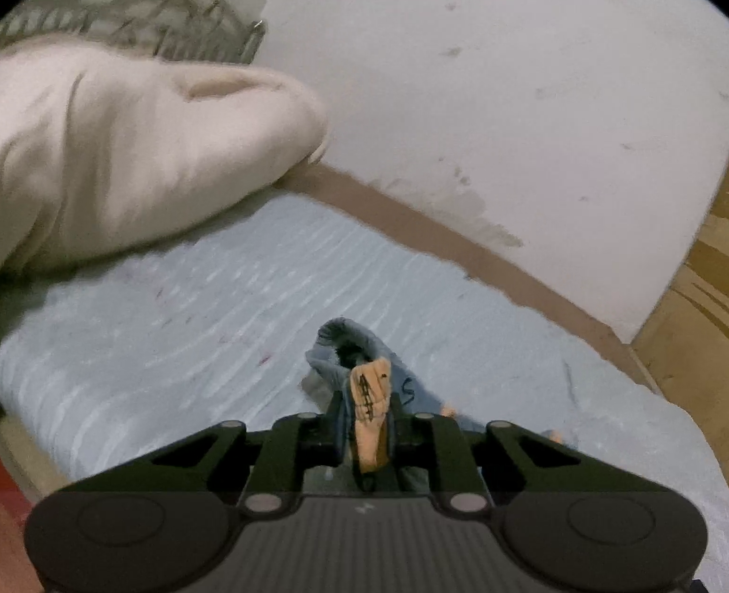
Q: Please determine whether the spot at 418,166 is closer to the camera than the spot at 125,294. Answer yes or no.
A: No
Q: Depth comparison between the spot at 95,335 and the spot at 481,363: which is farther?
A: The spot at 481,363
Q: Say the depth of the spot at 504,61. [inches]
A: 44.9 inches
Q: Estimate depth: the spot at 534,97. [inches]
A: 45.7 inches
